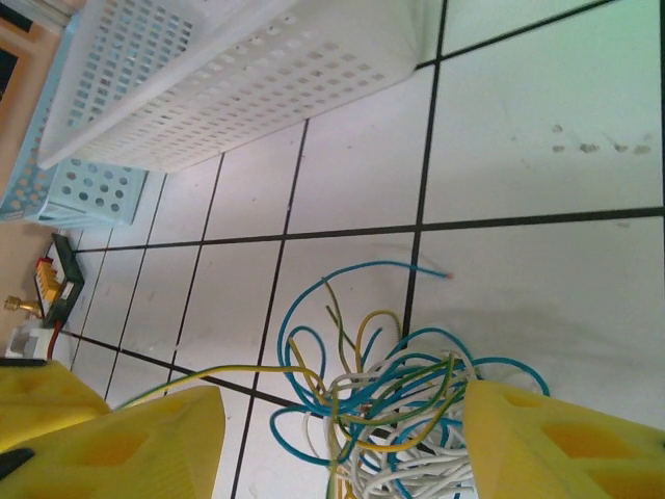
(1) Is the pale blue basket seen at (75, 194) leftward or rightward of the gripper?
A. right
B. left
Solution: B
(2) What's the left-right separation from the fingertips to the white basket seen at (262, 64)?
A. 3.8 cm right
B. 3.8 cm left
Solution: B
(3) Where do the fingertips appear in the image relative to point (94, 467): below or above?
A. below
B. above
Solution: B
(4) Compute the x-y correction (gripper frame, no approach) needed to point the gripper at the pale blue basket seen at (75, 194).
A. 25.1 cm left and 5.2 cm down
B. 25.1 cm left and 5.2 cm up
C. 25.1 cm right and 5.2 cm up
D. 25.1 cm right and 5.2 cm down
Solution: A
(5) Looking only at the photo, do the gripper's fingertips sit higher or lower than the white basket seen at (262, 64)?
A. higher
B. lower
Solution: B
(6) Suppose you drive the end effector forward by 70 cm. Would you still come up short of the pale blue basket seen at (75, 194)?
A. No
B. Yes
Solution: A
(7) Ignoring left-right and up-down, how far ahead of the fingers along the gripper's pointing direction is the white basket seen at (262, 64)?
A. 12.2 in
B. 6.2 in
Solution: B
